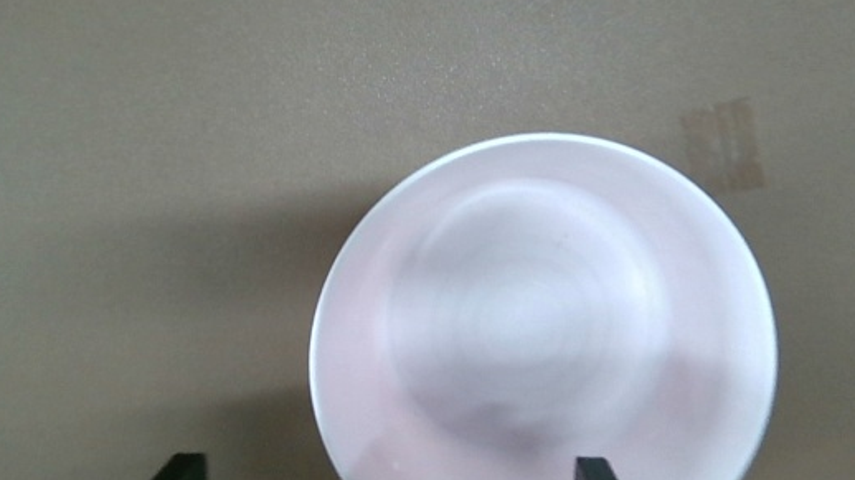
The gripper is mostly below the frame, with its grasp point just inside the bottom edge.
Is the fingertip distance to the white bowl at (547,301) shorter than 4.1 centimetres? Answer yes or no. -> no
